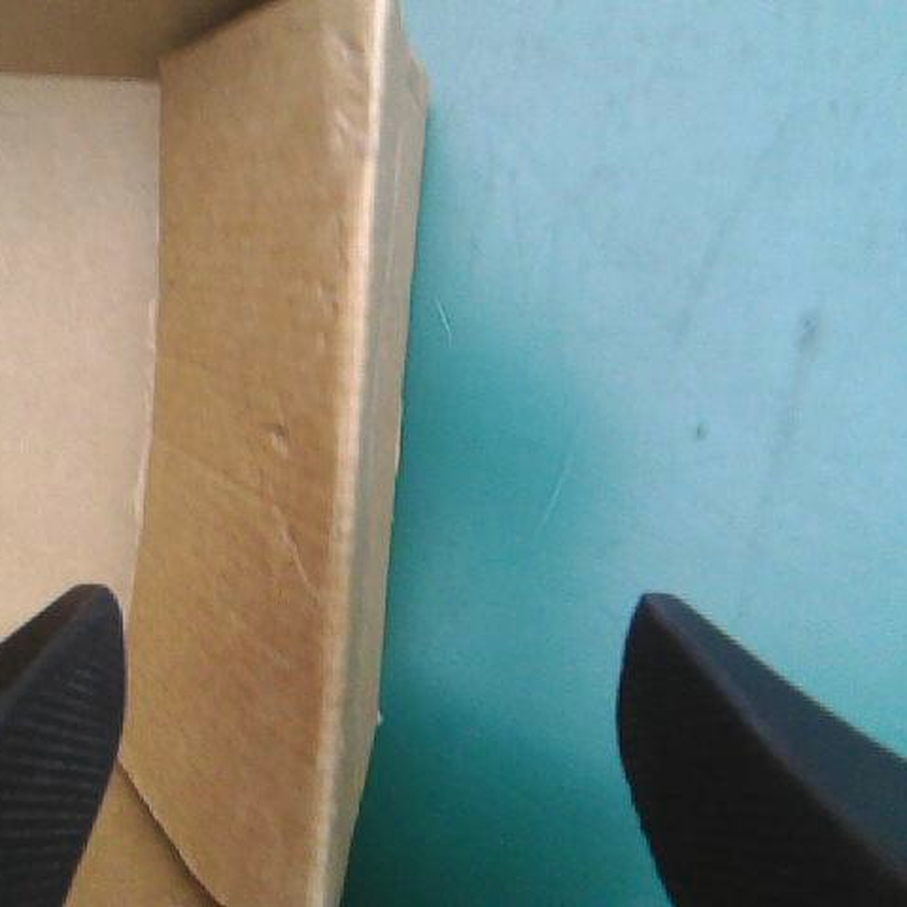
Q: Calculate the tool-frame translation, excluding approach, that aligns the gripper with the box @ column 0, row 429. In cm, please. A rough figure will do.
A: Left 11 cm, down 3 cm
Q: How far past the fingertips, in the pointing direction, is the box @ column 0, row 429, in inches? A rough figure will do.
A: 6 in
